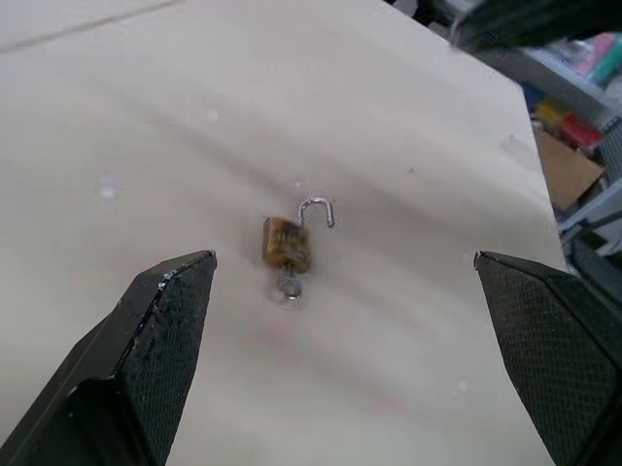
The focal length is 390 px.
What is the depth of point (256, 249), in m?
0.174
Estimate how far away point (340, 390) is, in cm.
14.7
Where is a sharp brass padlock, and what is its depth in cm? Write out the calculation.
Pixel: (286, 238)
Endpoints: (264, 228), (310, 250)
Apparent size = √((310 − 264)² + (250 − 228)²) = 51 px
True size ≈ 2.4 cm
Distance from the camera = focal length × true size ÷ apparent size = 390 × 2.4 ÷ 51 = 18.4 cm
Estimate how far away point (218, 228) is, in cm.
17.2
